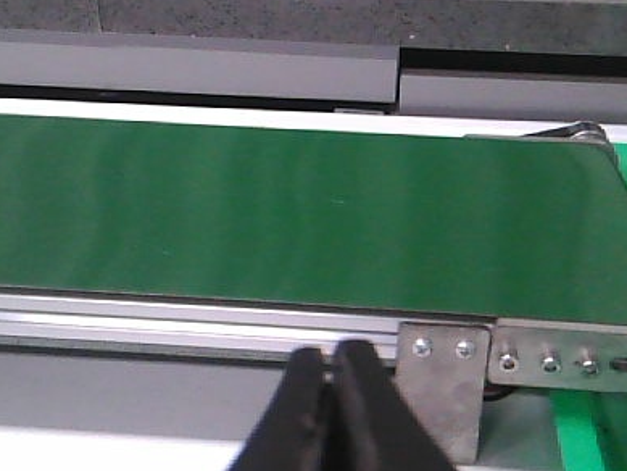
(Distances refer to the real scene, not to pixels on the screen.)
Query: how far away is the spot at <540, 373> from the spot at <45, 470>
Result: approx 7.7 in
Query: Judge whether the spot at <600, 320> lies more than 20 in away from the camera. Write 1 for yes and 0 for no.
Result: 0
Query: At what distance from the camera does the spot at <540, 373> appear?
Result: Close to 11.4 in.
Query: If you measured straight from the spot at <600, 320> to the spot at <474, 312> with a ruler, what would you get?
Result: ~1.8 in
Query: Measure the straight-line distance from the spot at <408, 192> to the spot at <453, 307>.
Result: Looks like 3.4 in.
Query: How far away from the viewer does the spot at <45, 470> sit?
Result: Maybe 12.8 in.
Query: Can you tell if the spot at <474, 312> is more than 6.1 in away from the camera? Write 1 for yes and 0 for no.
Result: 1
